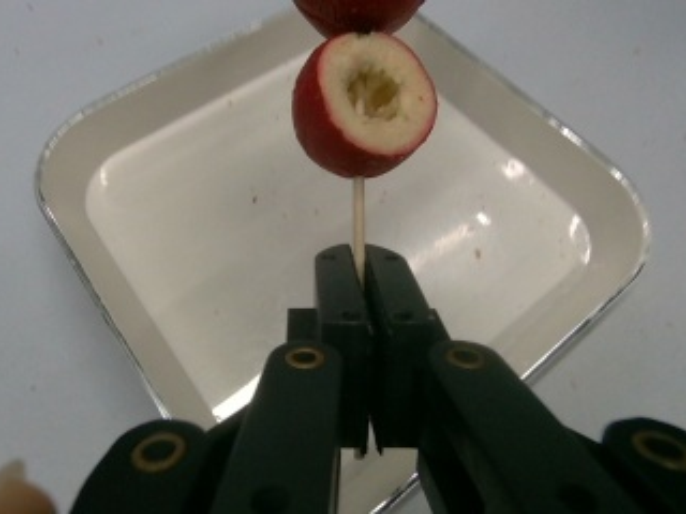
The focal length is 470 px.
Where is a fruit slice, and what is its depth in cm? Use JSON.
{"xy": [365, 93], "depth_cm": 8.3}
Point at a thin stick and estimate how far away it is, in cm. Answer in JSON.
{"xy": [359, 178], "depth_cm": 9.1}
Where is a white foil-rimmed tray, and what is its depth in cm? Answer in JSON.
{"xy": [194, 208], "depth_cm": 15.7}
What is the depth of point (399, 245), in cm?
15.1
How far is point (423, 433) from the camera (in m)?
0.074
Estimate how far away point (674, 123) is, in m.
0.180
